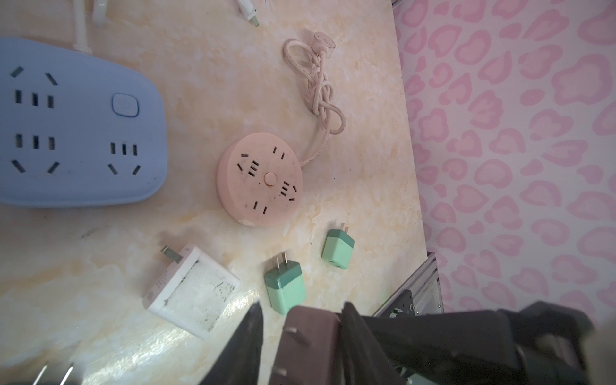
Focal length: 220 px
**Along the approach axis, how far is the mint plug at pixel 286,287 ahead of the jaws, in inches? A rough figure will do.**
Around 4 in to go.

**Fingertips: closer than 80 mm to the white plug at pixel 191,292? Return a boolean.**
false

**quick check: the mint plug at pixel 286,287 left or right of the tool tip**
Hmm, left.

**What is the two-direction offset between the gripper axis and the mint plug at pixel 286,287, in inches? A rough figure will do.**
Move 1 in left and 5 in down.

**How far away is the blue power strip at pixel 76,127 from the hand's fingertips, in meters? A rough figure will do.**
It measures 0.18 m.

